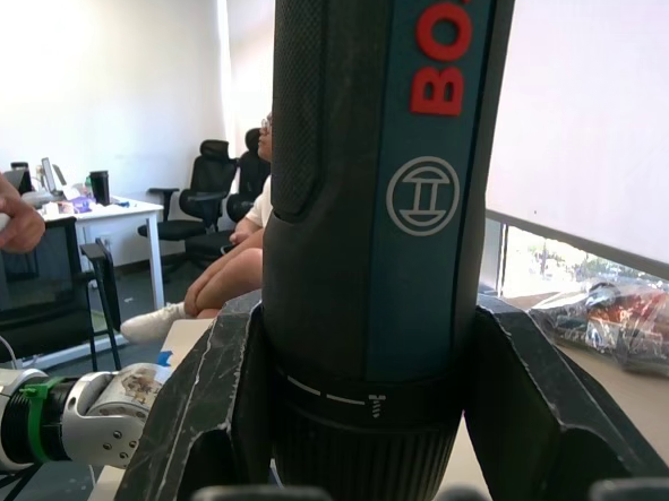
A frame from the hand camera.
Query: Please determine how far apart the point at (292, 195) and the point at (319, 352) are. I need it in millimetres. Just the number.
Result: 25
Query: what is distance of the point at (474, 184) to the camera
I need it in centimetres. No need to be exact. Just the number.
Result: 6
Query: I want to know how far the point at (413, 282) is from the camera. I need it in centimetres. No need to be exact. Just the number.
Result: 7
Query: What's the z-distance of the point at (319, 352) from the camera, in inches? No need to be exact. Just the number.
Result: 3
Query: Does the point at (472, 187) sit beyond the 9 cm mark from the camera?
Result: No
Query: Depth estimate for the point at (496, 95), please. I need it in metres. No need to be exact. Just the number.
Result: 0.06
